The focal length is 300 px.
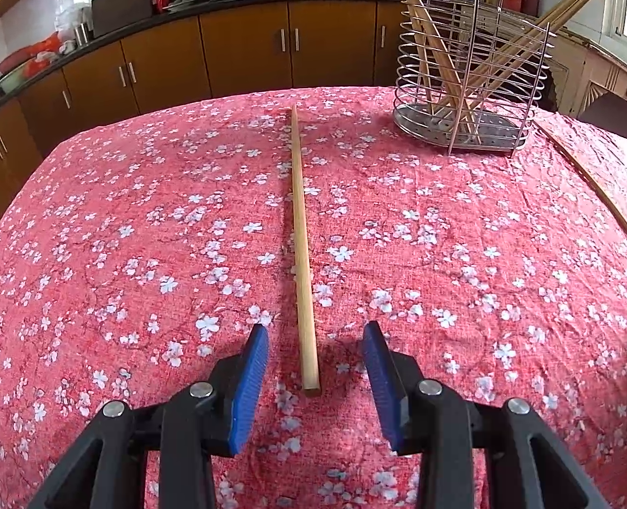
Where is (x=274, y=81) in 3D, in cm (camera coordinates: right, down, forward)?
(-17.8, -78.2, 119.8)

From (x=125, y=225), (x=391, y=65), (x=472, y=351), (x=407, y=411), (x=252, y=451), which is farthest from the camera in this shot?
(x=391, y=65)

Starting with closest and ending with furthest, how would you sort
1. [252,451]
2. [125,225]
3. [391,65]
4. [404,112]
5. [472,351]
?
1. [252,451]
2. [472,351]
3. [125,225]
4. [404,112]
5. [391,65]

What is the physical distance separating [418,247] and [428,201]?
43 mm

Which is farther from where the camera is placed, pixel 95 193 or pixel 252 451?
pixel 95 193

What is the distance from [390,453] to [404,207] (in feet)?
0.459

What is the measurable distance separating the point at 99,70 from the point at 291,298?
1.548 meters

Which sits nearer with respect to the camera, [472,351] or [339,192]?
[472,351]

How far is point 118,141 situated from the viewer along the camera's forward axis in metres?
0.274

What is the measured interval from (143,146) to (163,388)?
245 mm

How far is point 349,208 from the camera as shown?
0.182 meters

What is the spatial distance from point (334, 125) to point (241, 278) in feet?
0.585

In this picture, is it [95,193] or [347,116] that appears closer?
[95,193]

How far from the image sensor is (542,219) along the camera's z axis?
0.176 meters

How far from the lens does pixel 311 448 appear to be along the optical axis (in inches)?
3.84

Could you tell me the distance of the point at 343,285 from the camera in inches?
5.77

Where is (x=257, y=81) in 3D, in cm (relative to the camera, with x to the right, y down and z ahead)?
(-25.2, -77.8, 118.4)

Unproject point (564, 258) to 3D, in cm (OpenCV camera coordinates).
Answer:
(16.8, 0.2, 15.2)

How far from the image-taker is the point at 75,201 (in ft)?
0.685

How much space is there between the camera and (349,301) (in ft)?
0.463

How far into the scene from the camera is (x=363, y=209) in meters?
0.182

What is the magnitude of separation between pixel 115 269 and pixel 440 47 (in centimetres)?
27.7

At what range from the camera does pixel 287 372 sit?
0.119 metres
